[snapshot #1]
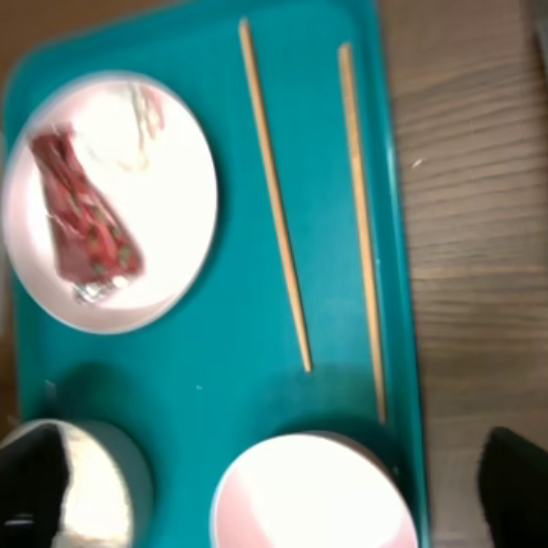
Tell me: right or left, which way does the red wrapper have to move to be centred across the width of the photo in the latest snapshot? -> right
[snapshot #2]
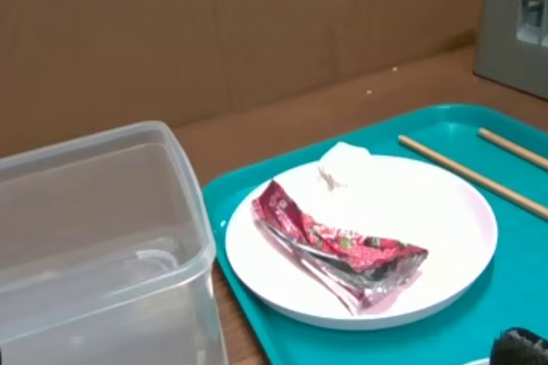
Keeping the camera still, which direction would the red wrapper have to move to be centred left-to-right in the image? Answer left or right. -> left
